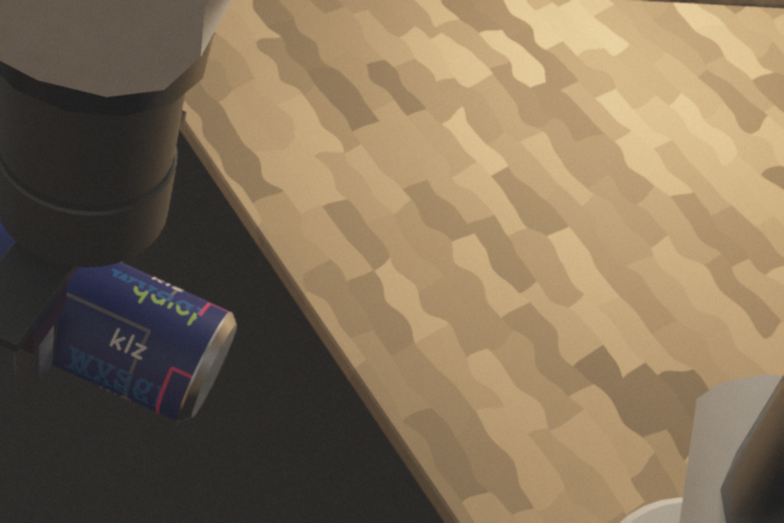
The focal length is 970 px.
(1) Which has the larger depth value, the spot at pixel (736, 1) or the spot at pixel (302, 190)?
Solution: spot at pixel (302, 190)
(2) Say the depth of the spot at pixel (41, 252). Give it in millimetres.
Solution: 348
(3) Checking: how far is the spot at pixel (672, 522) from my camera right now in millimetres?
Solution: 546
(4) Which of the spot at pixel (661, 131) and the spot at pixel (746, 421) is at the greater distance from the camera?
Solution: spot at pixel (661, 131)
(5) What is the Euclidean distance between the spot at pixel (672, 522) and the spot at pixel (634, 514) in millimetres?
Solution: 21
